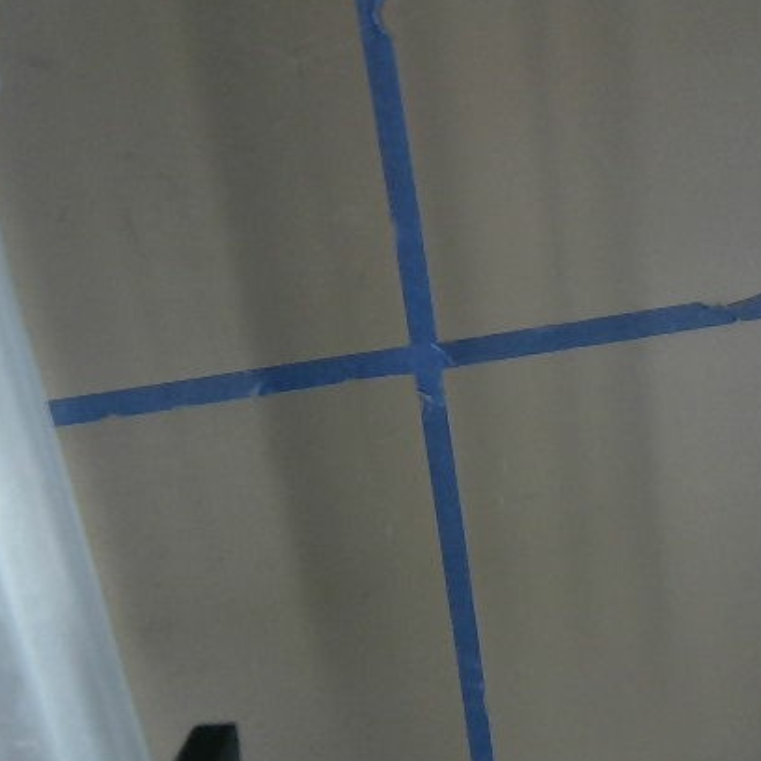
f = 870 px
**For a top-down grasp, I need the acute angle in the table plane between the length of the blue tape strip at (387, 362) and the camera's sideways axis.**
approximately 9°

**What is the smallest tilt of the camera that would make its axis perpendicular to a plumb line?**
approximately 75°

